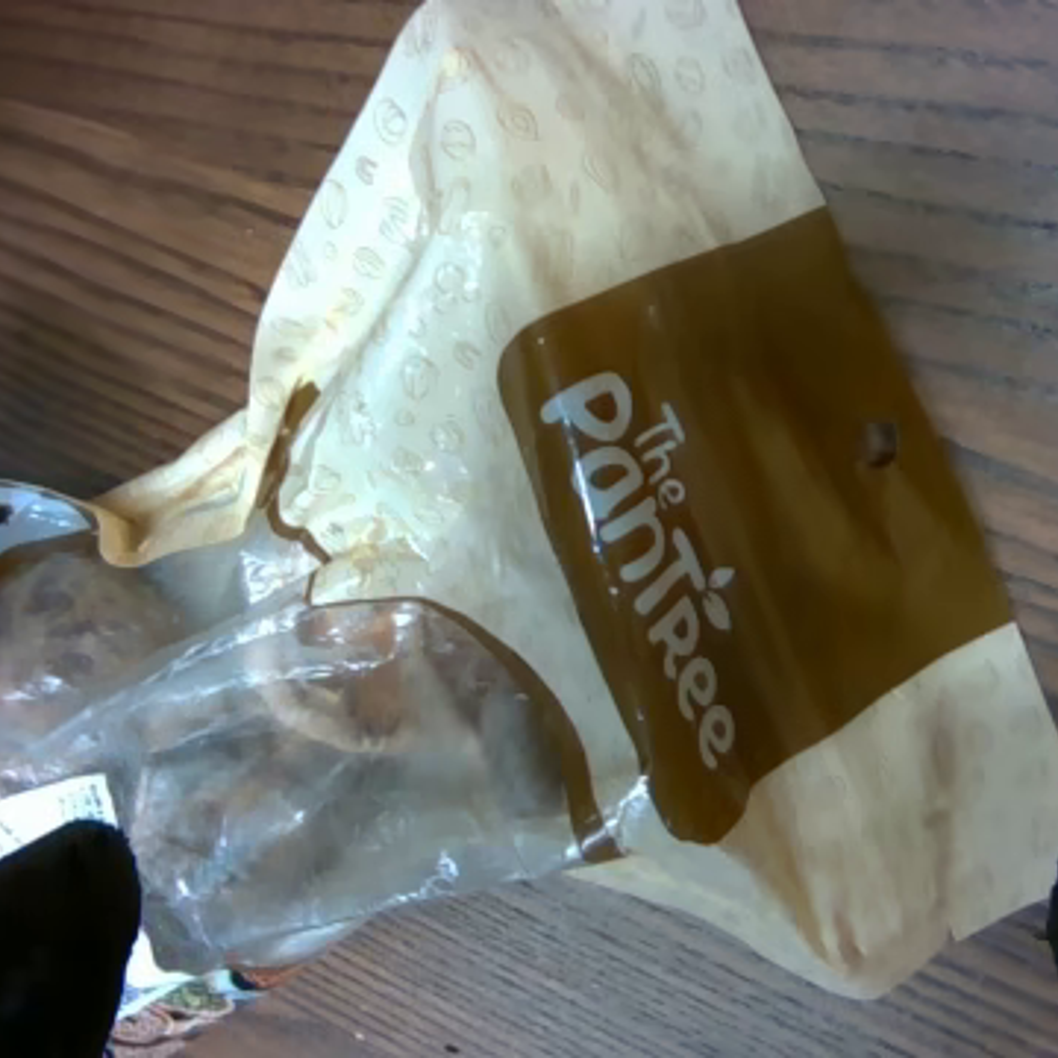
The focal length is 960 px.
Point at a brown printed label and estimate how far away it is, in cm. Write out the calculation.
Position in the image: (747, 495)
Edge pixels: (657, 270), (839, 726)
Span in the image = √((839 − 657)² + (726 − 270)²) = 491 px
Real span ≈ 6.7 cm
Depth = focal length × real span / span in the image = 960 × 6.7 / 491 = 13.1 cm
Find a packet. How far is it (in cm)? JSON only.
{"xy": [553, 598], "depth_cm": 12.4}
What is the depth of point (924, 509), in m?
0.140
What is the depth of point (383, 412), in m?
0.132
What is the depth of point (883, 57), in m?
0.139
